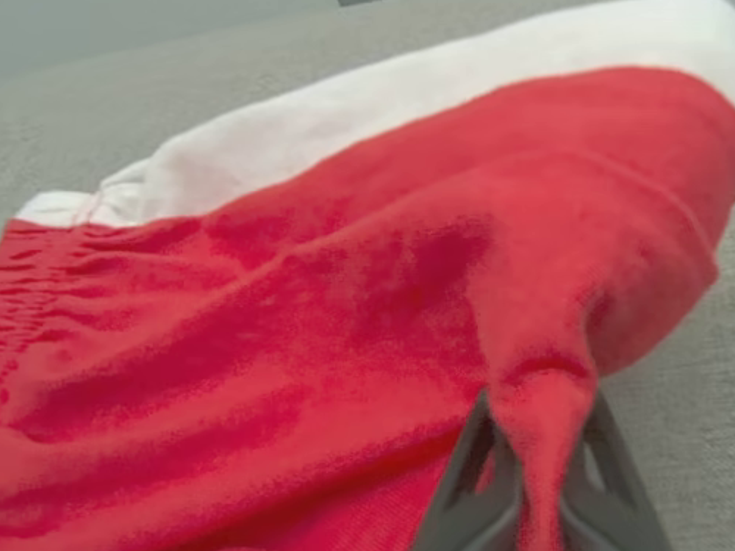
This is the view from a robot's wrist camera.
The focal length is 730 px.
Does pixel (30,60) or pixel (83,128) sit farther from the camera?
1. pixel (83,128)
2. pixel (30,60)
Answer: 2. pixel (30,60)
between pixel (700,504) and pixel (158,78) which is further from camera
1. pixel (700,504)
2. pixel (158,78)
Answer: 2. pixel (158,78)
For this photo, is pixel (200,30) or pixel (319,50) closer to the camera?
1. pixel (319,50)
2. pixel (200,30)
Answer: 1. pixel (319,50)
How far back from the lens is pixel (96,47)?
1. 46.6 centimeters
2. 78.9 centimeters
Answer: 2. 78.9 centimeters
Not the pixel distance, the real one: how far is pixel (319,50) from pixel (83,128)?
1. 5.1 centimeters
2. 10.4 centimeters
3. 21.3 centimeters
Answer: 2. 10.4 centimeters
